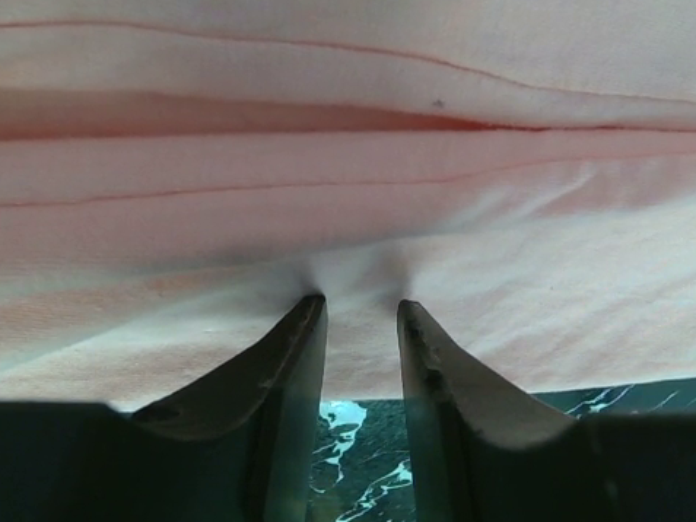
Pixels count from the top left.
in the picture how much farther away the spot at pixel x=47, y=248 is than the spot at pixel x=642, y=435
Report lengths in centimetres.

6.9cm.

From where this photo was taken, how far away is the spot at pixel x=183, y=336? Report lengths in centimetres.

14.3cm.

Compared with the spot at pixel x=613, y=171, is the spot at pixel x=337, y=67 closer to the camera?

Yes.

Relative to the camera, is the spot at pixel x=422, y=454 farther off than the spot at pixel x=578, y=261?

No.

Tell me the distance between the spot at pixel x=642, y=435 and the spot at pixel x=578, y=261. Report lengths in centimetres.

13.4cm.

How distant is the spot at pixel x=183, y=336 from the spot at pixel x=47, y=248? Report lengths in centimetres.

4.7cm.

